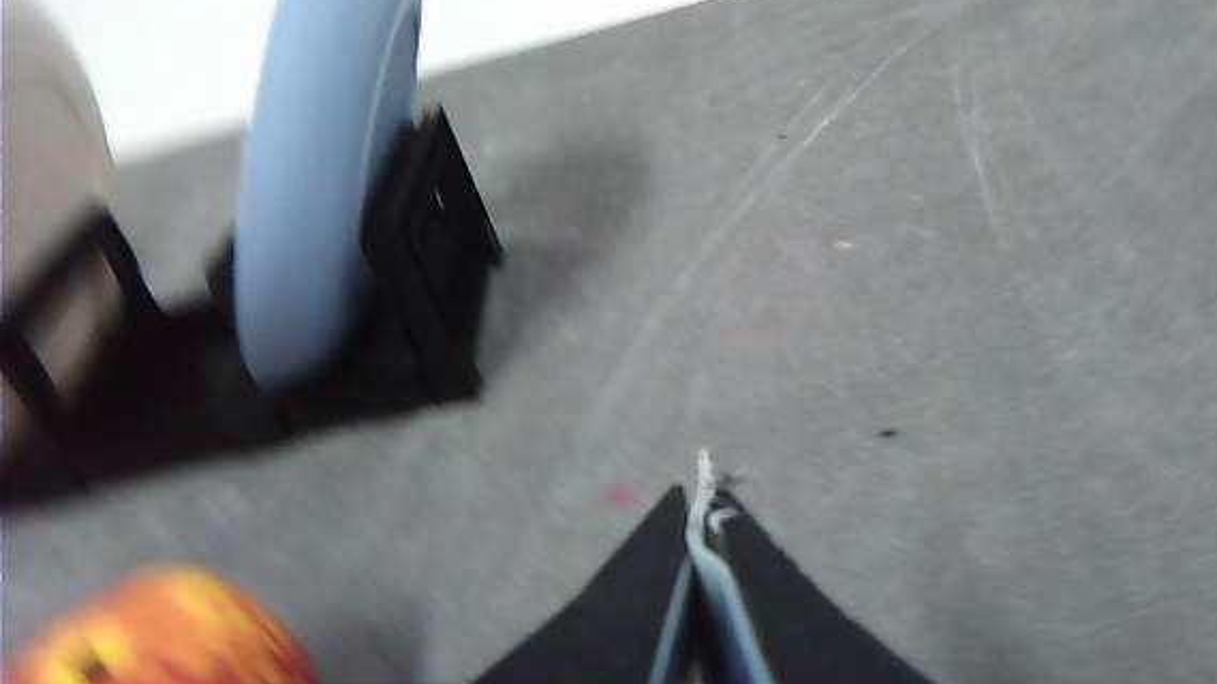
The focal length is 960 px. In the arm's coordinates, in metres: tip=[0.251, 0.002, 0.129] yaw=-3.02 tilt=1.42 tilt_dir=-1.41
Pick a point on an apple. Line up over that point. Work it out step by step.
Apple: at (140, 682)
Going straight down, the gripper lands: below the picture
Offset right in the picture ≈ -0.143 m
Offset up in the picture ≈ 0.045 m
Picture right, in the arm's axes = (cos(yaw), sin(yaw)) = (cos(-3.02), sin(-3.02)) = (-0.993, -0.121)
Picture up, in the arm's axes = (-sin(yaw), cos(yaw)) = (0.121, -0.993)
Move = offset right * picture right + offset up * picture up = -0.143 * (-0.993, -0.121) + 0.045 * (0.121, -0.993) = (0.147, -0.027) m
New position = tip + move = (0.251, 0.002) + (0.147, -0.027) = (0.398, -0.025) m
Distance to move = sqrt(0.147^2 + (-0.027)^2) = 0.149 m
Already lined up (within 0.02 m)? 0.149 >= 0.02, so no
